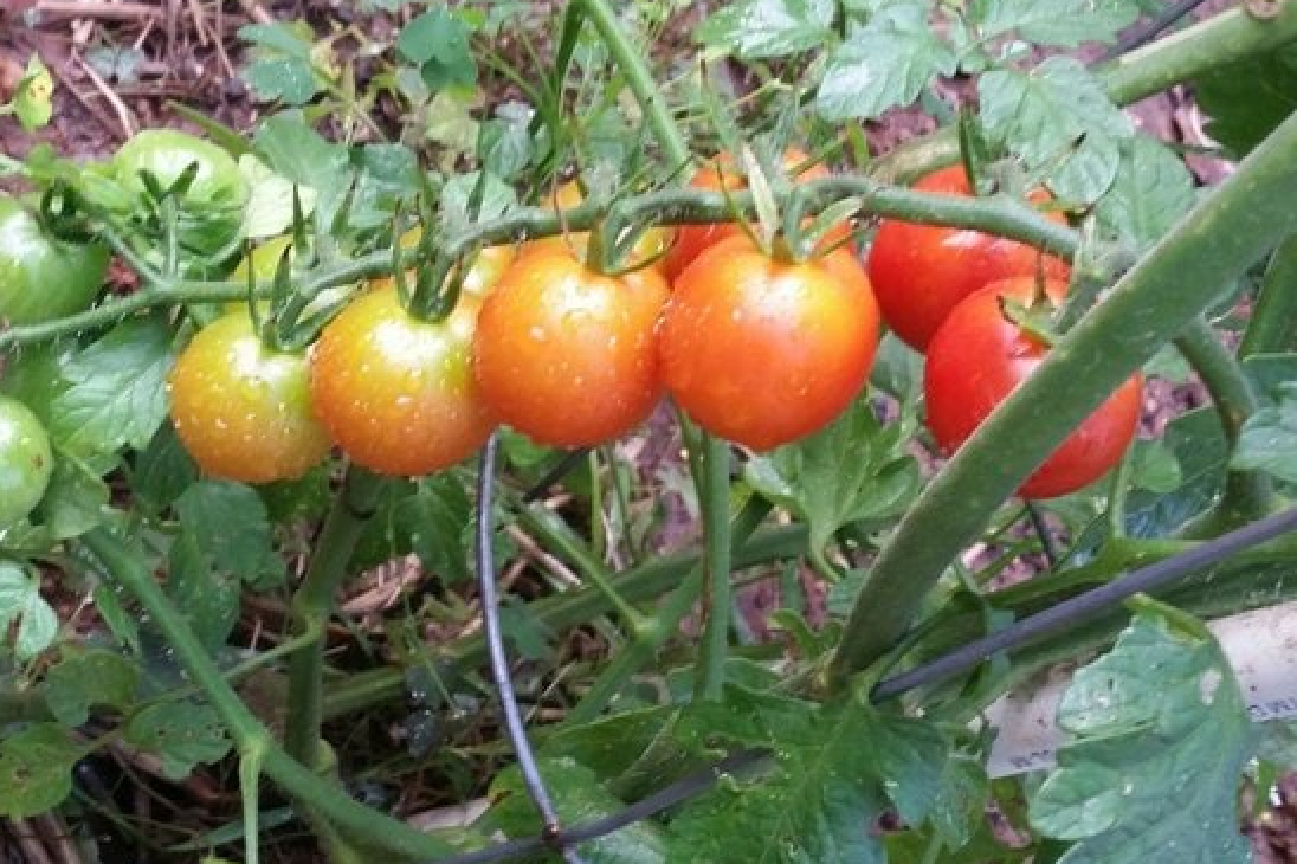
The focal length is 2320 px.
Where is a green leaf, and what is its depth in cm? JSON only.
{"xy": [1141, 784], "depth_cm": 35.5}
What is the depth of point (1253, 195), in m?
0.309
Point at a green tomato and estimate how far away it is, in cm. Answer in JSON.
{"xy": [20, 266], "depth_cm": 38.2}
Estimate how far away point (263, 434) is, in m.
0.374
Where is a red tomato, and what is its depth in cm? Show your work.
Pixel: (999, 370)
Endpoints: (940, 325), (1113, 465)
Size in the image = √((1113 - 940)² + (465 - 325)²) = 223 px
Physical size ≈ 3.3 cm
Distance = focal length × physical size / size in the image = 2320 × 3.3 / 223 = 34.3 cm
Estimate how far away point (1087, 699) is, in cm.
35.2
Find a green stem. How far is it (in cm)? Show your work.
Pixel: (249, 723)
Endpoints: (84, 538), (410, 860)
Size in the image = √((410 - 84)² + (860 - 538)²) = 458 px
Physical size ≈ 8.5 cm
Distance = focal length × physical size / size in the image = 2320 × 8.5 / 458 = 43.1 cm
